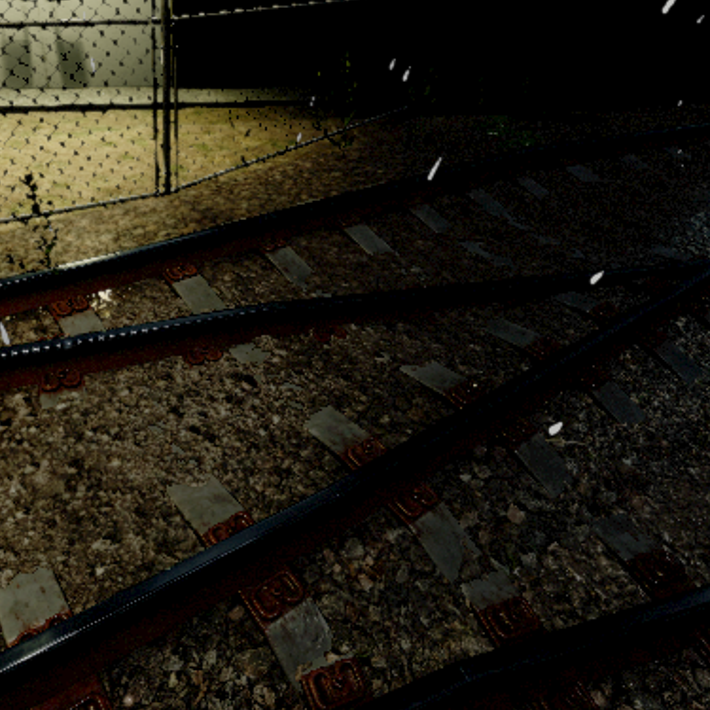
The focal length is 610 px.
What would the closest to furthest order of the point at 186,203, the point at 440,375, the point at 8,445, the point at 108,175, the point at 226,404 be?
the point at 8,445
the point at 226,404
the point at 440,375
the point at 186,203
the point at 108,175

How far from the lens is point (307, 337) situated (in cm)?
364

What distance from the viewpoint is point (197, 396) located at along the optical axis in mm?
3147

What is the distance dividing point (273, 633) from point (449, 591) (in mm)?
748

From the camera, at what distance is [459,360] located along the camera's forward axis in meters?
3.68

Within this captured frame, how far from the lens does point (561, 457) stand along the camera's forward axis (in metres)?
3.25

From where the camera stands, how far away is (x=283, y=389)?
3.27 metres

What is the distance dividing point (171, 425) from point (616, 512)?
2156 millimetres

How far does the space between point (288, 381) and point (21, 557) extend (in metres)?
1.52

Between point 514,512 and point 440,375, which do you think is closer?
point 514,512

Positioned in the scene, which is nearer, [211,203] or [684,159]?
[211,203]

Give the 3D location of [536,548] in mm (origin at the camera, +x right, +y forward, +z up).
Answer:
(761, 2857, -816)

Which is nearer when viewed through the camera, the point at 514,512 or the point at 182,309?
the point at 514,512

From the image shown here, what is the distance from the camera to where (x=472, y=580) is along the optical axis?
267cm

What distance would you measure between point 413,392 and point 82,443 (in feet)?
5.67

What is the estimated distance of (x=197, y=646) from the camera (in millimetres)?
2226

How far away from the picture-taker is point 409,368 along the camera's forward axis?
140 inches

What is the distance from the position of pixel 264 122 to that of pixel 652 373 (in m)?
5.16

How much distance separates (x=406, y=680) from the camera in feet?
7.63

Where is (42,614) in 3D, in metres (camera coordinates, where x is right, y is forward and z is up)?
(-1.12, 2.15, -0.92)

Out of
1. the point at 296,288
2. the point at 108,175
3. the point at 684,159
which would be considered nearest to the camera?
the point at 296,288

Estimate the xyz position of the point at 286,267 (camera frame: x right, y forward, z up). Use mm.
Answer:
(-492, 4135, 617)

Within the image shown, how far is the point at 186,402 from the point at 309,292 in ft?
4.12
